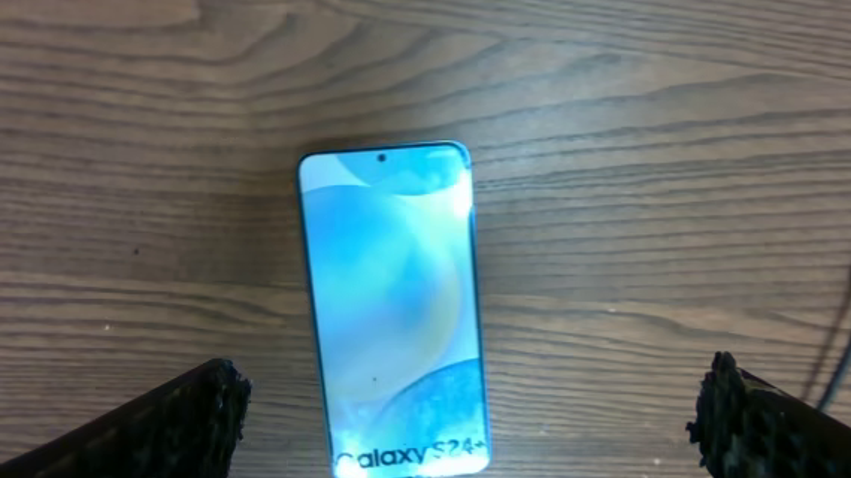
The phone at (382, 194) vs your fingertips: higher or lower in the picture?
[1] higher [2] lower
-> 1
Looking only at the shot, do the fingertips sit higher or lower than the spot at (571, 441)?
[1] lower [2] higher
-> 2
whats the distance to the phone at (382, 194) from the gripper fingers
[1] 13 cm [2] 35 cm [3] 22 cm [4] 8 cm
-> 1
